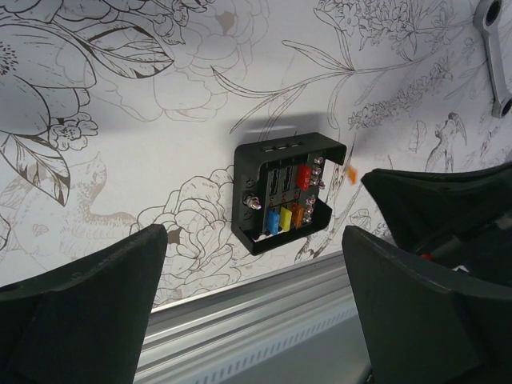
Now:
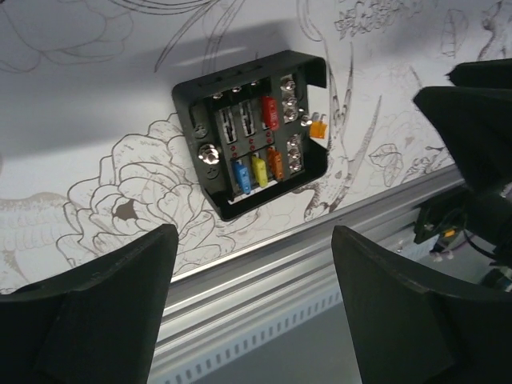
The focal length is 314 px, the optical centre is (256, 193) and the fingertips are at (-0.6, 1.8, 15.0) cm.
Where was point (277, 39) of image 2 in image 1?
[311, 124]
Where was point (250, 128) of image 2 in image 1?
[286, 185]
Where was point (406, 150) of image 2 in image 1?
[375, 215]
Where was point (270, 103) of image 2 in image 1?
[307, 171]
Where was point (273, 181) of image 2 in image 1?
[291, 227]
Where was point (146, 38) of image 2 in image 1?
[231, 110]
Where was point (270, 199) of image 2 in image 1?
[288, 241]
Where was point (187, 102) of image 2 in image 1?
[251, 160]
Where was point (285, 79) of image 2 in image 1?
[318, 155]
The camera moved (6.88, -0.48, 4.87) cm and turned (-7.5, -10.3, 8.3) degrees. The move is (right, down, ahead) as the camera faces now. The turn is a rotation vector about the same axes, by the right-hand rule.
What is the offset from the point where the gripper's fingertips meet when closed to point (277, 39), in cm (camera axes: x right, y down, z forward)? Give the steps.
In image 1: (311, 124)
Lens distortion: small
With the camera's turn undone = (311, 124) rotated by (7.5, 10.3, -8.3) degrees = (360, 63)
Shift in x = 360 - 277 = 83 px
Pixels from centre = 360 - 256 = 104 px
Depth = (focal length * move right - pixels from centre * move ahead) / shift = (314 * 6.88 - 104 * 4.87) / 83 = (2160.32 - 506.48) / 83 = 1653.84 / 83 = 19.9 cm
Right of the camera = (x - centre x) * depth / focal length = (277 - 256) * 19.9 / 314 = 1.3 cm
Down from the camera = (y - centre y) * depth / focal length = (39 - 193) * 19.9 / 314 = -9.8 cm
Offset = (right, down, depth) - fingertips = (1.3, -9.8, 19.9) - (-0.6, 1.8, 15.0) = (1.9, -11.6, 4.9) cm
Would the fingertips close on that exact spot? no
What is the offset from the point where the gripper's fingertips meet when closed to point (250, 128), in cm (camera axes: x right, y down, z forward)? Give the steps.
In image 1: (286, 185)
Lens distortion: small
With the camera's turn undone = (286, 185) rotated by (7.5, 10.3, -8.3) degrees = (341, 134)
Shift in x = 341 - 250 = 91 px
Pixels from centre = 341 - 256 = 85 px
Depth = (focal length * move right - pixels from centre * move ahead) / shift = (314 * 6.88 - 85 * 4.87) / 91 = (2160.32 - 413.95) / 91 = 1746.37 / 91 = 19.2 cm
Right of the camera = (x - centre x) * depth / focal length = (250 - 256) * 19.2 / 314 = -0.4 cm
Down from the camera = (y - centre y) * depth / focal length = (128 - 193) * 19.2 / 314 = -4.0 cm
Offset = (right, down, depth) - fingertips = (-0.4, -4.0, 19.2) - (-0.6, 1.8, 15.0) = (0.2, -5.8, 4.2) cm
Would the fingertips close on that exact spot? no
